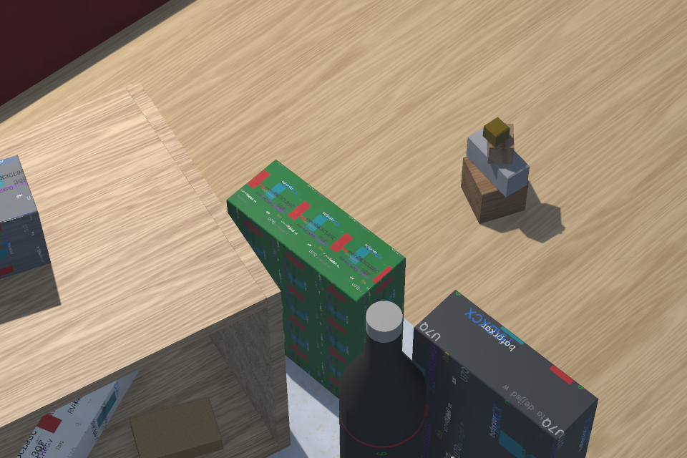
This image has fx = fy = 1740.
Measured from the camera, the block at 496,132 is 5.7 ft away.
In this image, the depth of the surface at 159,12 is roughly 6.6 ft.
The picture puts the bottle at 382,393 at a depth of 4.8 ft.
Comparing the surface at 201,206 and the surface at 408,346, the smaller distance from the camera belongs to the surface at 201,206.
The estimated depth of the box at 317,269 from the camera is 5.2 ft.
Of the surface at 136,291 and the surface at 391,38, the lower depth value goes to the surface at 136,291.
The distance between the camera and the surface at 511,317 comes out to 5.8 ft.
